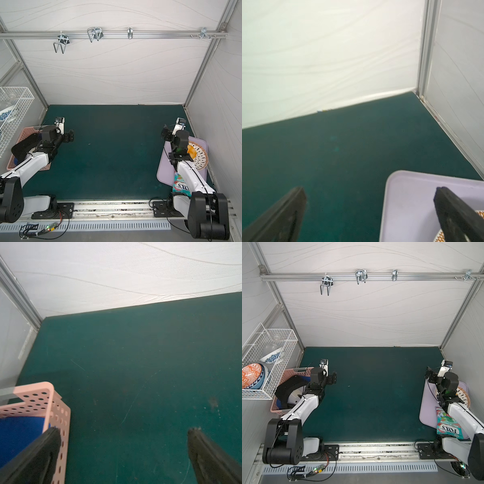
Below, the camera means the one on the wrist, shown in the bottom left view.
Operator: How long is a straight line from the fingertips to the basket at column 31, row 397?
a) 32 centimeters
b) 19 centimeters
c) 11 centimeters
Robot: b
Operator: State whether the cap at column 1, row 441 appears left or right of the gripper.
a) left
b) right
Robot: a
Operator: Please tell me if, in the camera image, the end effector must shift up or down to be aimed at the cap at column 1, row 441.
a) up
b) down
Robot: b
